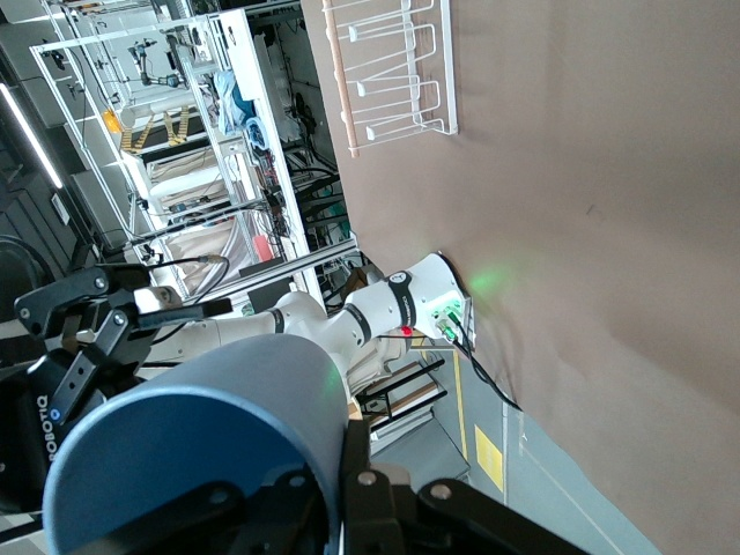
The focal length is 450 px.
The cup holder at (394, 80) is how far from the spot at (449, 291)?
Just about 46.9 centimetres.
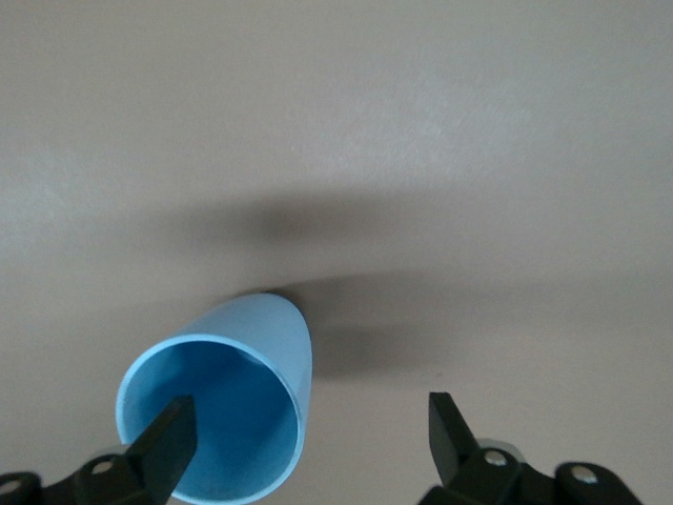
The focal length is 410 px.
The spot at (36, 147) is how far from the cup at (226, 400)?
Just about 20.2 centimetres.
